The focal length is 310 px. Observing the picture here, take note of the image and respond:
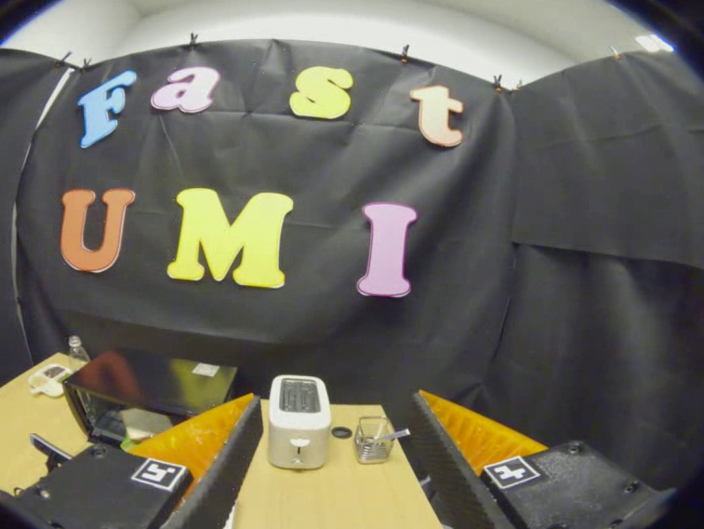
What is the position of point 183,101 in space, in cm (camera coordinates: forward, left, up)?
(73.0, 52.9, 62.2)

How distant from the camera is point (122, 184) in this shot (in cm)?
70.2

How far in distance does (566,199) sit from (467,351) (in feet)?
2.071

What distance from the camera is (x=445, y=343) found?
2.954ft

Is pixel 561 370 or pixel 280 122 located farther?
pixel 280 122

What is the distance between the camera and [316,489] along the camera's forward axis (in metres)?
0.418

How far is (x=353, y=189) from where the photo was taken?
84.3 centimetres

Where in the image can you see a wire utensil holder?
(372, 440)

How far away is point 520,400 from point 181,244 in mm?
1154

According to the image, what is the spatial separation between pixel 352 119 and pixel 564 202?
691mm

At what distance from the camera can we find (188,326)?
30.21 inches

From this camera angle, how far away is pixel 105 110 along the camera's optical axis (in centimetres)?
63.2

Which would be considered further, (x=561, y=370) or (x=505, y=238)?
(x=505, y=238)

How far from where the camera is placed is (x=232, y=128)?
0.774m

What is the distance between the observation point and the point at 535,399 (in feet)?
2.202

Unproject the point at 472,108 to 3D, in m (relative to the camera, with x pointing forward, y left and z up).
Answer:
(0.878, -0.446, 0.638)

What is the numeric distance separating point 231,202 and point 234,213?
4.0 cm
